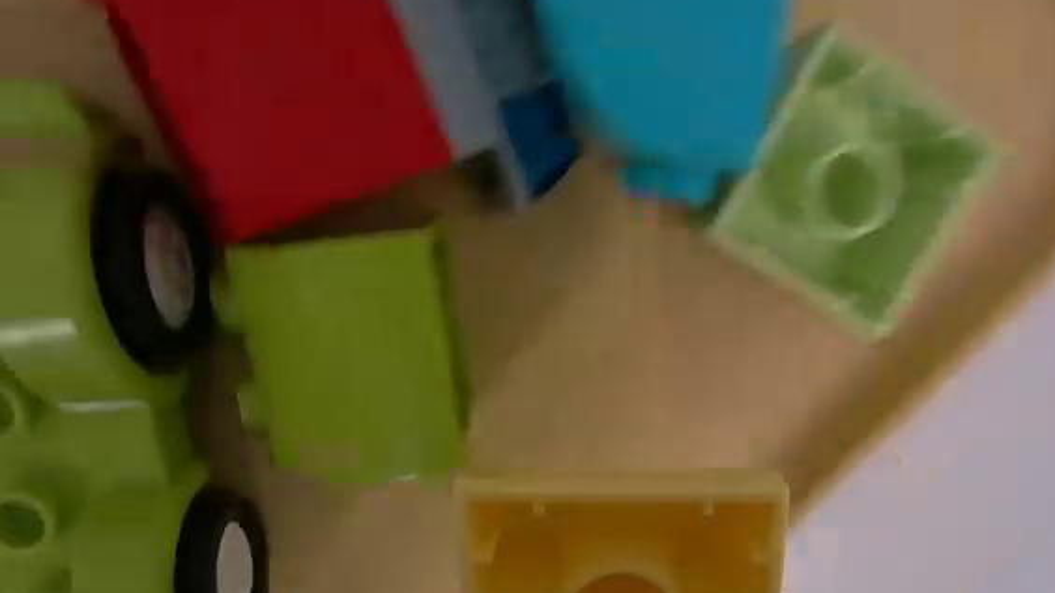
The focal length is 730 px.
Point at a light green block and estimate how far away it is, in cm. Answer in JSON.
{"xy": [846, 208], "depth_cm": 10.7}
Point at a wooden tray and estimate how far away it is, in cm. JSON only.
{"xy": [629, 348], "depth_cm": 12.9}
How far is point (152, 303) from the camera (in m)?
0.097
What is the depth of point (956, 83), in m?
0.124
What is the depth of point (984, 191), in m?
0.129
